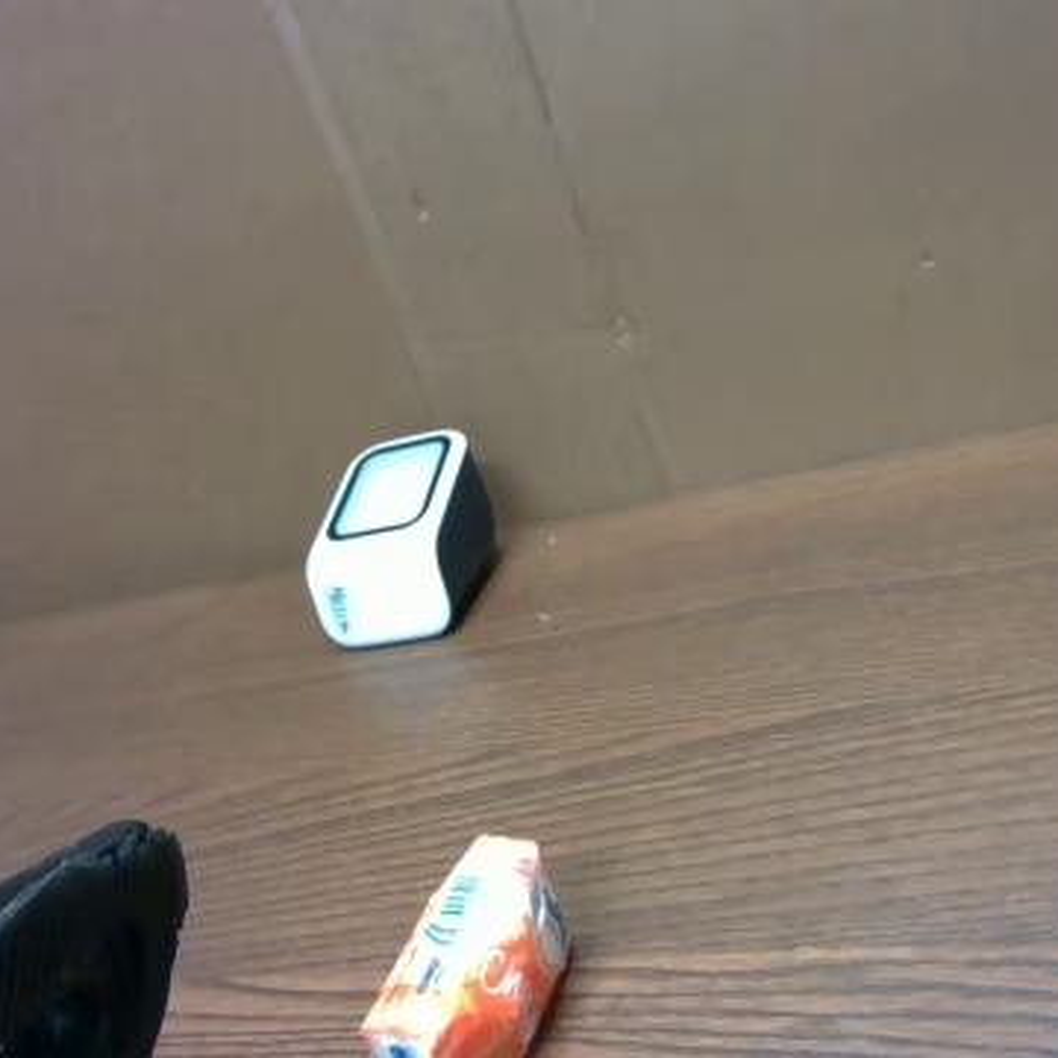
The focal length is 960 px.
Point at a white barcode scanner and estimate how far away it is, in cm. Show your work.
Pixel: (398, 559)
Edges: (306, 562), (492, 520)
Apparent span = sqrt((492 - 306)^2 + (562 - 520)^2) = 191 px
Real span ≈ 11.8 cm
Distance = focal length * real span / apparent span = 960 * 11.8 / 191 = 59.3 cm
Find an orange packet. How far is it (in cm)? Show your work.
Pixel: (477, 971)
Edges: (414, 929), (545, 1001)
Apparent span = sqrt((545 - 414)^2 + (1001 - 929)^2) = 149 px
Real span ≈ 4.7 cm
Distance = focal length * real span / apparent span = 960 * 4.7 / 149 = 30.3 cm
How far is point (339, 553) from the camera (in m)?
0.568
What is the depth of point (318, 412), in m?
0.692
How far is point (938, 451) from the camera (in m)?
0.604
